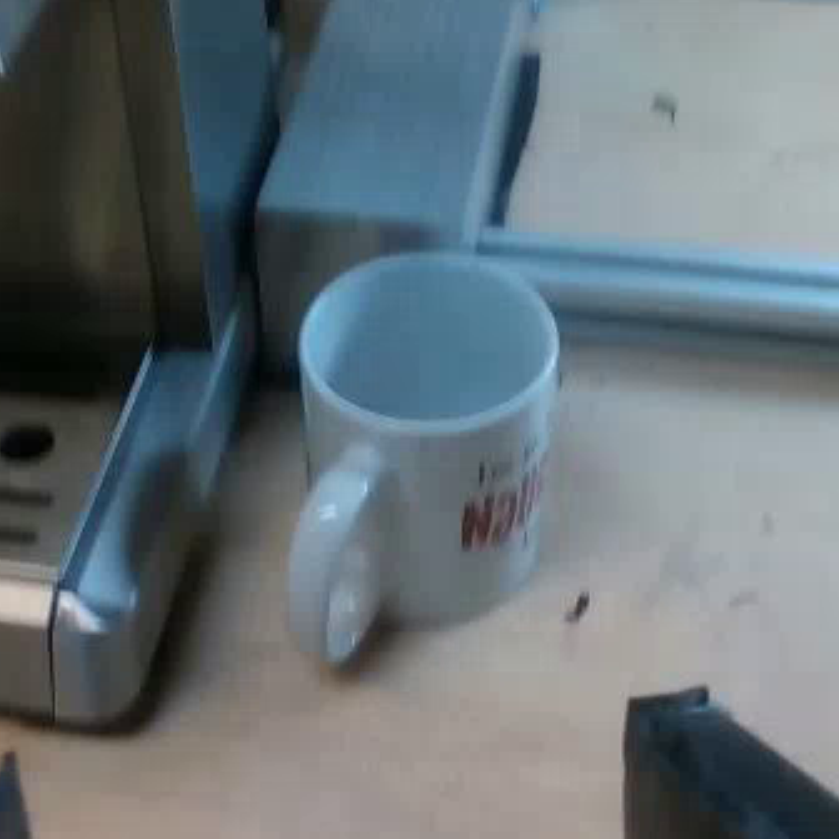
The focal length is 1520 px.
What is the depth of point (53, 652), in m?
0.471
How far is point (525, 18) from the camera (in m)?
0.697
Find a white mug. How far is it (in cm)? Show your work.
Position in the image: (428, 353)
Edges: (416, 622), (434, 253)
Apparent span = √((434 − 416)² + (622 − 253)²) = 369 px
Actual span ≈ 12.4 cm
Depth = focal length × actual span / apparent span = 1520 × 12.4 / 369 = 51.1 cm
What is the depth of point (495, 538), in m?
0.496
